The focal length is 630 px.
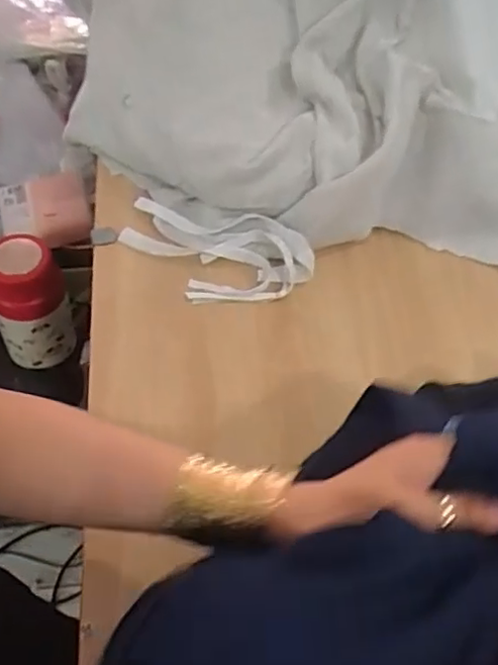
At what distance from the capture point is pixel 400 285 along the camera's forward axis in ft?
1.953

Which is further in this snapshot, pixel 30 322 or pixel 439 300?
pixel 30 322

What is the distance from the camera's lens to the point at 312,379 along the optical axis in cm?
54.0

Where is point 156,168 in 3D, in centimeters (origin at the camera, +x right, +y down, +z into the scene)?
(-9.6, -16.9, 64.1)

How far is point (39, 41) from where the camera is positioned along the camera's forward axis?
0.960 metres

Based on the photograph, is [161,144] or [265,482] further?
[161,144]

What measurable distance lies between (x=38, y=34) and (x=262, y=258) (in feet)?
2.082

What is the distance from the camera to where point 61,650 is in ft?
1.524

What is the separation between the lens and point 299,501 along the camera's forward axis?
1.150 feet

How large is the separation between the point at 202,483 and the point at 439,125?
395 millimetres

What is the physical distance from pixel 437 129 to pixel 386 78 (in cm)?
6.9

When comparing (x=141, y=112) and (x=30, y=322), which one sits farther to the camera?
(x=30, y=322)

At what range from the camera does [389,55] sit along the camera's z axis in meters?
0.573

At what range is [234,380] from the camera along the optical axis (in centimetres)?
54.3

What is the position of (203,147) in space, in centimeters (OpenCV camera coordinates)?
(-4.3, -17.6, 59.1)

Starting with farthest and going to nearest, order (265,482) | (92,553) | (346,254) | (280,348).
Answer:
(346,254)
(280,348)
(92,553)
(265,482)

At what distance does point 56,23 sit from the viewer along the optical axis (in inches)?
38.09

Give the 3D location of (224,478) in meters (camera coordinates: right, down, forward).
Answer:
(-0.014, 0.085, 0.365)

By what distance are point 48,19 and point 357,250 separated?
0.668 meters

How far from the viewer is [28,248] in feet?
2.626

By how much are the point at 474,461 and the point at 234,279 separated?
0.314 metres

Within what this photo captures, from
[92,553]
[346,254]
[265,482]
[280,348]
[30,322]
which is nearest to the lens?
[265,482]

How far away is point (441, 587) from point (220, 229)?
0.405 metres
